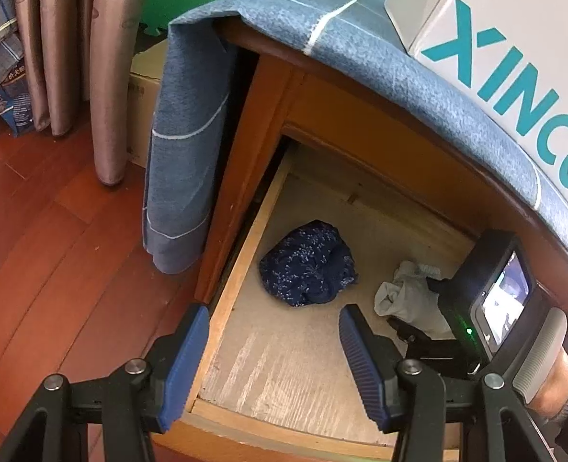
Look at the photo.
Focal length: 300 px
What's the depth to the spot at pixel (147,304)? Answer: 47.0 centimetres
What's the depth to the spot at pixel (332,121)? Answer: 18.1 centimetres
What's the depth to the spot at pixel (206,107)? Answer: 15.6 centimetres
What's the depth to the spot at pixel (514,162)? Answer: 10.4 centimetres
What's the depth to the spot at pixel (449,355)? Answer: 20.4 centimetres
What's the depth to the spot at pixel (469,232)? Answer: 21.3 centimetres
